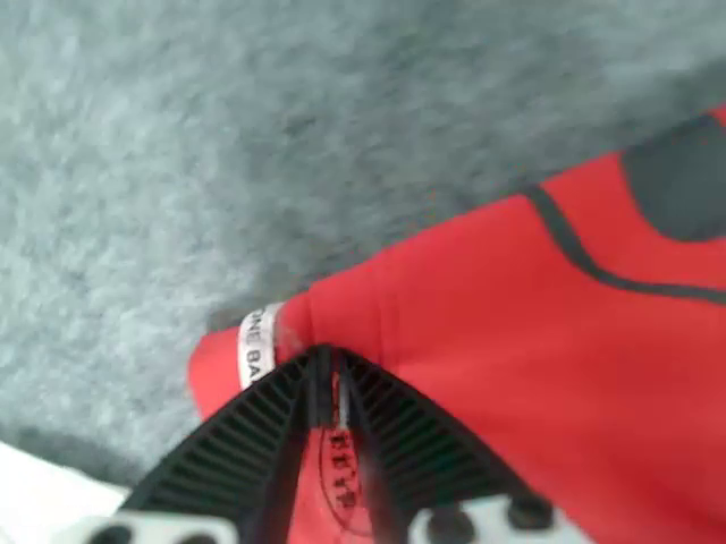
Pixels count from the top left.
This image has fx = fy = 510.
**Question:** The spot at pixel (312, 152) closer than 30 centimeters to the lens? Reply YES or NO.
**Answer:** YES

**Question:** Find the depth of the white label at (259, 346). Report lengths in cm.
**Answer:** 12.2

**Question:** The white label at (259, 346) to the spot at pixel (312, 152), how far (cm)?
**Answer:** 4.9

